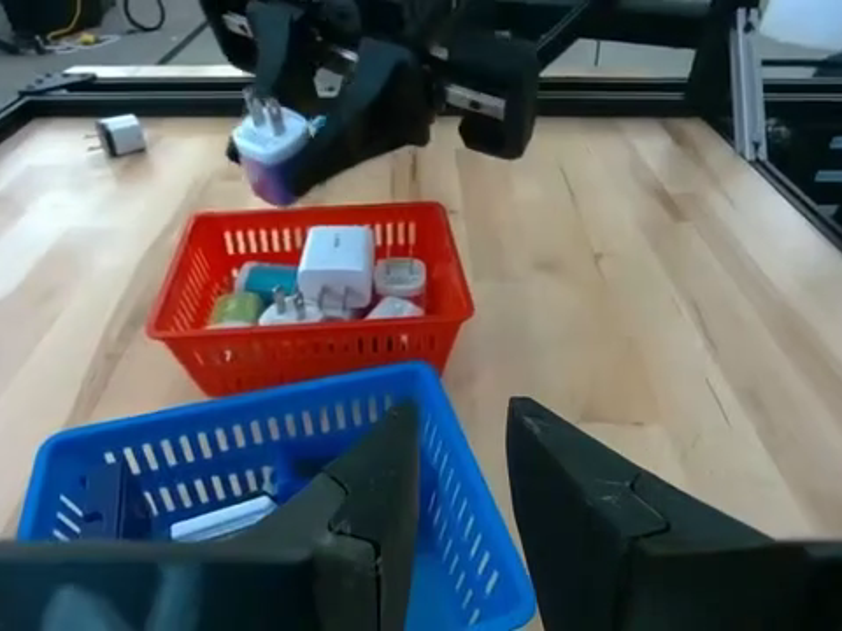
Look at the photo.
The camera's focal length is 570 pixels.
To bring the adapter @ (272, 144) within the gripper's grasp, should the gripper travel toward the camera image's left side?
Yes.
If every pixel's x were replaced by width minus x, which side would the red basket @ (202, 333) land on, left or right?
Right.
